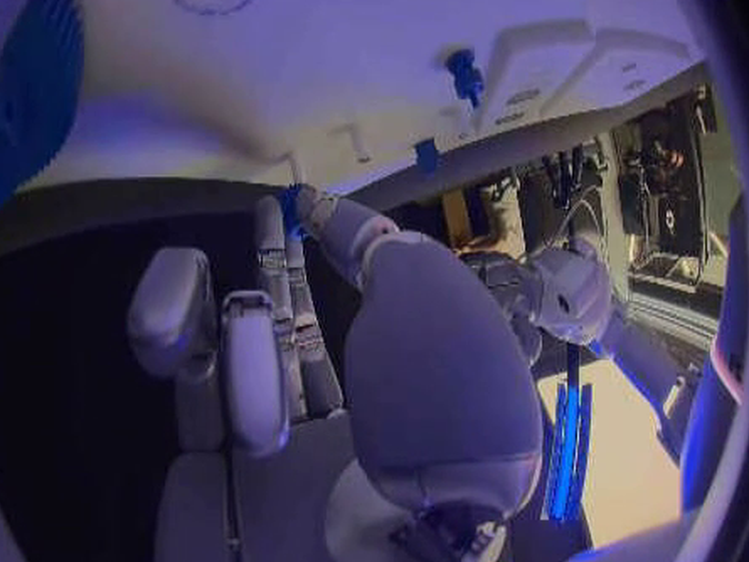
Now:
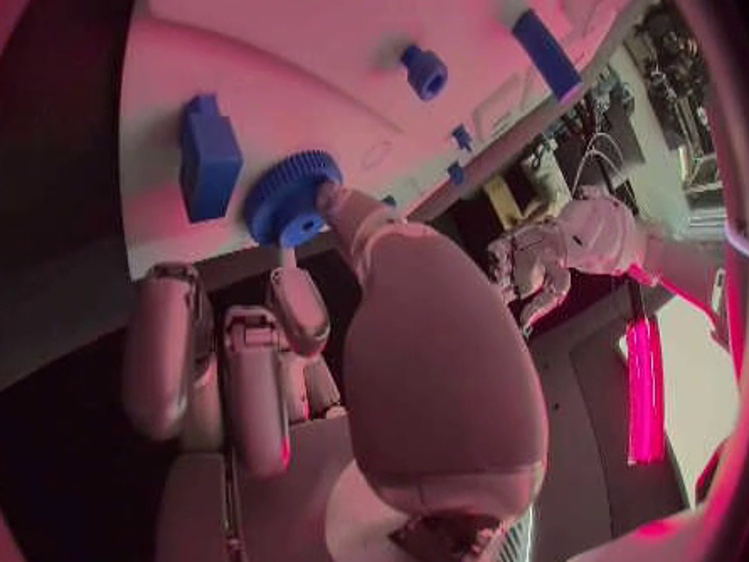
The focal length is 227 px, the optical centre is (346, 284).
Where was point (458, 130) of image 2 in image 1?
[465, 59]
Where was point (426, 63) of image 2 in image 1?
moved
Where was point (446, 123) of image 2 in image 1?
[452, 17]
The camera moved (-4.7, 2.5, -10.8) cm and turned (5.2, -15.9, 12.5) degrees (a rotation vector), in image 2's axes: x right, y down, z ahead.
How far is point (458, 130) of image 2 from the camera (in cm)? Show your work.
In image 1: (465, 59)
Lens distortion: too large to triangulate
Depth ≈ 17.8 cm
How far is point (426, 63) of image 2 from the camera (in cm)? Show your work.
In image 1: it moved, so can't triangulate
Depth ≈ 6.2 cm
